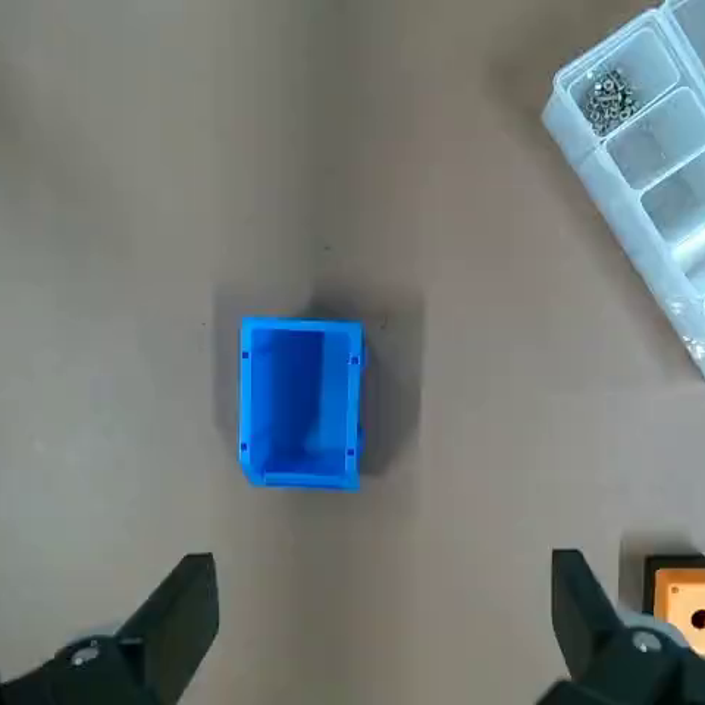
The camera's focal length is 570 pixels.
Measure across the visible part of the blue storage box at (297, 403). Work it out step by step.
True span ≈ 11.1 cm
Edge pixels: (241, 401), (359, 406)
Apparent span = √((359 - 241)² + (406 - 401)²) = 118 px
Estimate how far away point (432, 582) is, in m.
0.634
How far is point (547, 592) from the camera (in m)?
0.633
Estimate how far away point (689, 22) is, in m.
0.534
